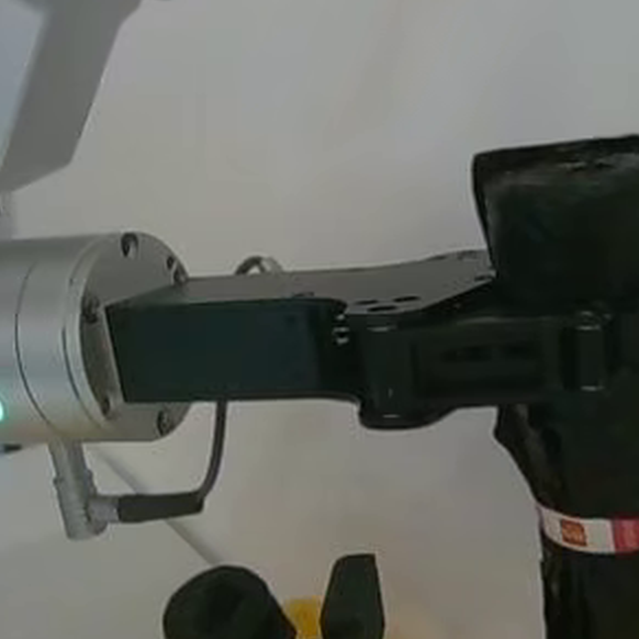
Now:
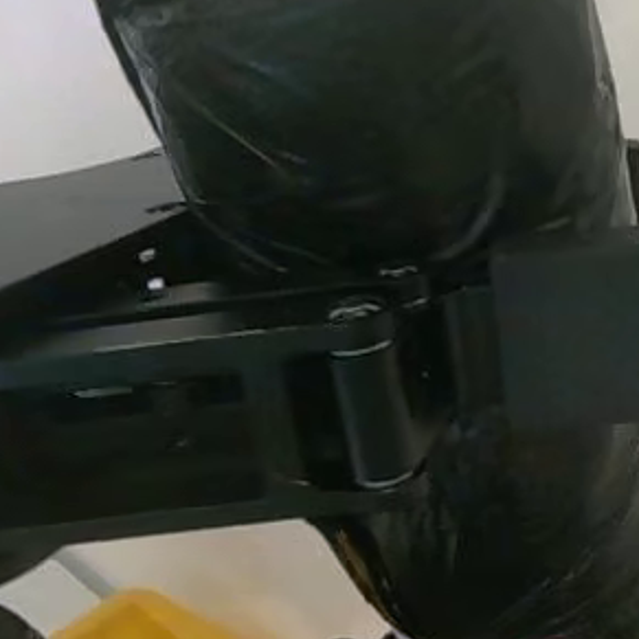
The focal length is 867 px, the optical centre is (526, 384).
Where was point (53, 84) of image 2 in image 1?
[304, 212]
